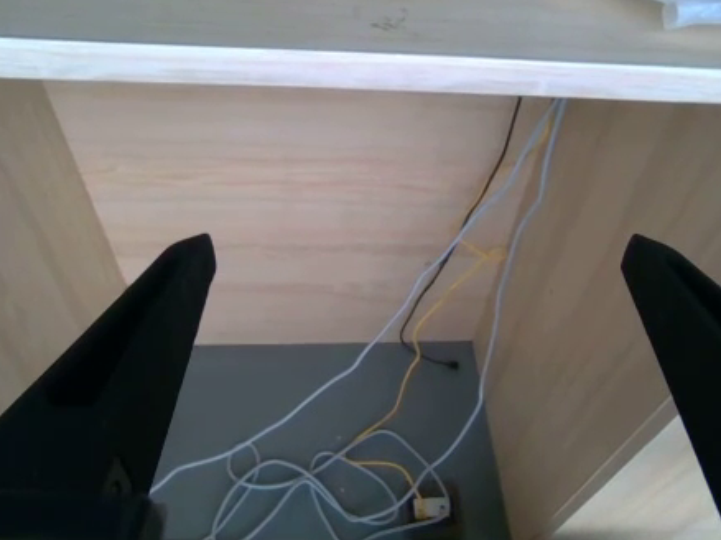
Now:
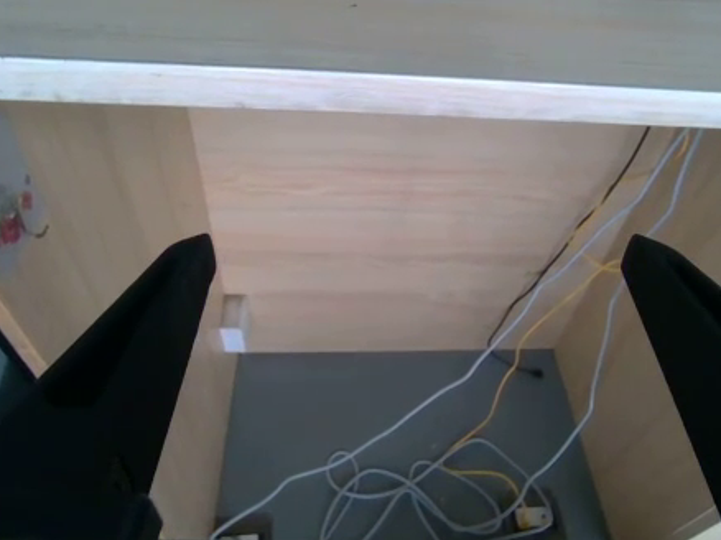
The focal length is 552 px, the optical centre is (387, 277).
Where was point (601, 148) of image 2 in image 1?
[477, 137]
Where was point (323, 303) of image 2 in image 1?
[228, 294]
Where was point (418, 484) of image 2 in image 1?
[317, 475]
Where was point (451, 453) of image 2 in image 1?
[355, 444]
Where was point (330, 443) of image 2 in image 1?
[234, 433]
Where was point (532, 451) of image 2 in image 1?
[437, 443]
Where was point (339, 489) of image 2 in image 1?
[237, 480]
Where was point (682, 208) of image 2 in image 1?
[552, 195]
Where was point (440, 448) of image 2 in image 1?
[344, 439]
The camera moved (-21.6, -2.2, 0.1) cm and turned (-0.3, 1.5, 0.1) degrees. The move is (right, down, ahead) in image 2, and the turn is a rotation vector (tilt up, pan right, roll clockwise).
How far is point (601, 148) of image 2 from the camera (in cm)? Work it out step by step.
In image 1: (477, 137)
Lens distortion: small
With the camera's turn undone = (477, 137) rotated by (0.3, -1.5, -0.1) degrees = (462, 134)
Disparity in x = 462 - 601 = -139 px
Pixels from centre = 462 - 387 = 75 px
Depth = (focal length * move right - pixels from centre * move ahead) / disparity = (552 * (-21.6) - 75 * 0.1) / (-139) = (-11923.2 - 7.5) / (-139) = -11930.7 / (-139) = 85.8 cm
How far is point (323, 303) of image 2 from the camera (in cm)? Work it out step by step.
In image 1: (228, 294)
Lens distortion: small
With the camera's turn undone = (228, 294) rotated by (0.3, -1.5, -0.1) degrees = (212, 292)
Disparity in x = 212 - 323 = -111 px
Pixels from centre = 212 - 387 = -175 px
Depth = (focal length * move right - pixels from centre * move ahead) / disparity = (552 * (-21.6) - (-175) * 0.1) / (-111) = (-11923.2 - (-17.5)) / (-111) = -11905.7 / (-111) = 107.3 cm
